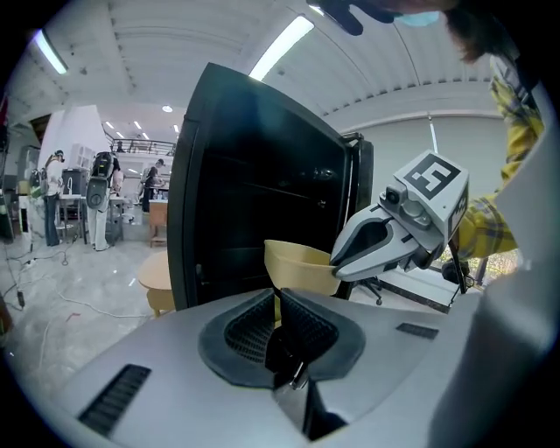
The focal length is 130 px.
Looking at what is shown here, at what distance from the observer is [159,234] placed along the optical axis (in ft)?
5.899

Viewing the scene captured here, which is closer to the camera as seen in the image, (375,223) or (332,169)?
(375,223)

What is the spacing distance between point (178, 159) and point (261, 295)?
168 millimetres

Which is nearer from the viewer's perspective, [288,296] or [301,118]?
[288,296]

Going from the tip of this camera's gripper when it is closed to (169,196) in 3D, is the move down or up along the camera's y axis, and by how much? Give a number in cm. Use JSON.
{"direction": "up", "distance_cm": 8.5}

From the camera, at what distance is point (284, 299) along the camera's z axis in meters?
0.095

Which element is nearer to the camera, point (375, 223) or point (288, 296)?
point (288, 296)

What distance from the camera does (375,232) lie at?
164mm

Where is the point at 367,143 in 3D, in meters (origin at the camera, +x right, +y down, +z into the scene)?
(0.217, -0.198, 0.262)

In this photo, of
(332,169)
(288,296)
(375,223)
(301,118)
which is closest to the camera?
(288,296)

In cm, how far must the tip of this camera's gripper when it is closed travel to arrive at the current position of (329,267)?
6.3

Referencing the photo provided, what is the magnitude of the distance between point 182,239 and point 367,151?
16.04 inches

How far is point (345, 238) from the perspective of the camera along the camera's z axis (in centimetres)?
16.6

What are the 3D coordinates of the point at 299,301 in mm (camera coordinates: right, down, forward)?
(14, 53, 83)

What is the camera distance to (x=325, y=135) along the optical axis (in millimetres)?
244

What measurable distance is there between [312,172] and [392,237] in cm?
26.0

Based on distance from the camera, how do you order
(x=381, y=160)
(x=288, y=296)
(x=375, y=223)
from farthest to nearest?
(x=381, y=160)
(x=375, y=223)
(x=288, y=296)

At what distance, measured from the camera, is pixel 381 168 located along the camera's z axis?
1.537 metres

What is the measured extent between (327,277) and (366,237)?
0.084 m

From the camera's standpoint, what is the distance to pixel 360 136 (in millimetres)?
258

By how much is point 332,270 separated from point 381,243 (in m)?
0.068

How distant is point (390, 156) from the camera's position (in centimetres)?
141.2

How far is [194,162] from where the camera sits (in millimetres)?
133

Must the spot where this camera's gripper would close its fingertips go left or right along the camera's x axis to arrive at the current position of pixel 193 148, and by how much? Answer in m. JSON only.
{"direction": "left", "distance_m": 0.110}

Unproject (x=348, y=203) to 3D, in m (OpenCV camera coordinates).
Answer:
(0.174, -0.052, 0.307)

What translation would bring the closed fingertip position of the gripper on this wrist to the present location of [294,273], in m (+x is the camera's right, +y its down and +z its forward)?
(0.010, 0.004, 0.038)

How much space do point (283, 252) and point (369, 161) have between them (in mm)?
299
